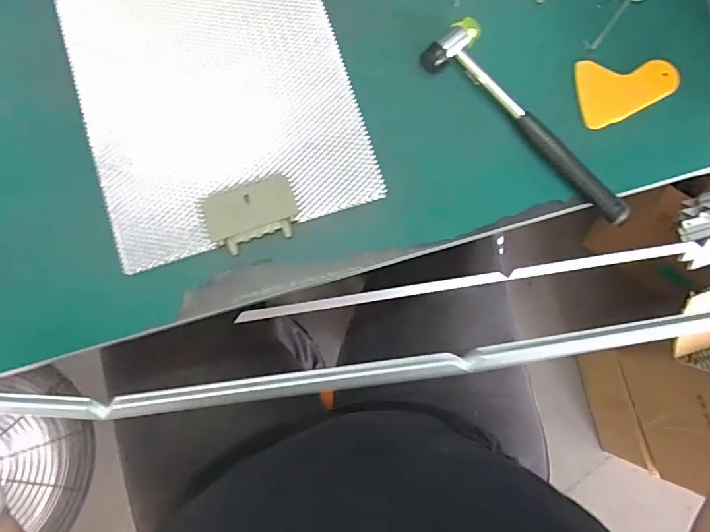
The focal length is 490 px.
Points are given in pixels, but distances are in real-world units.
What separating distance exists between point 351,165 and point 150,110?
20.0 centimetres

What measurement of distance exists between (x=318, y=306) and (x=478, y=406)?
8.51 inches

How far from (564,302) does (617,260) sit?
2.008ft

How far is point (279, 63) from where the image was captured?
47.7 cm

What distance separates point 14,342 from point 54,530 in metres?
0.731

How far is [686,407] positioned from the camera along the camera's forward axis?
0.793 meters

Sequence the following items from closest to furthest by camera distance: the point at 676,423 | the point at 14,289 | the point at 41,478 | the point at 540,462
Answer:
the point at 14,289, the point at 540,462, the point at 676,423, the point at 41,478

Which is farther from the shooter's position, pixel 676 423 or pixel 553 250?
pixel 553 250

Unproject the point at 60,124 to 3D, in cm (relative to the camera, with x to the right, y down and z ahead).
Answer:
(-27.5, -13.2, 45.5)

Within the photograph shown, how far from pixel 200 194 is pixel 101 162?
3.71 inches

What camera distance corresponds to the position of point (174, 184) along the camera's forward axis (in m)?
0.460

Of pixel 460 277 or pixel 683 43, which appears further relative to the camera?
pixel 460 277

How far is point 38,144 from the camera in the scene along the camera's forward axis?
0.453 metres

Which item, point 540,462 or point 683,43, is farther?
point 540,462

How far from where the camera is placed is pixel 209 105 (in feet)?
1.552

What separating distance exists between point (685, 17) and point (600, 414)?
877 mm

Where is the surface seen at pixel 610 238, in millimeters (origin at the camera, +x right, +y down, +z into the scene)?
(565, -63, 1085)

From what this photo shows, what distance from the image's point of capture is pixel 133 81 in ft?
1.525

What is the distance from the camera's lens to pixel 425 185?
17.97 inches

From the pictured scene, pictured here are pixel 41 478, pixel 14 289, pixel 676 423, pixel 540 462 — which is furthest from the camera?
pixel 41 478

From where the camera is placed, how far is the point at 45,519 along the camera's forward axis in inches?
37.77

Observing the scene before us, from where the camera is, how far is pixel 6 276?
1.487ft

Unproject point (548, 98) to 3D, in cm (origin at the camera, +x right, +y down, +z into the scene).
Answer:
(20.5, -17.9, 51.5)
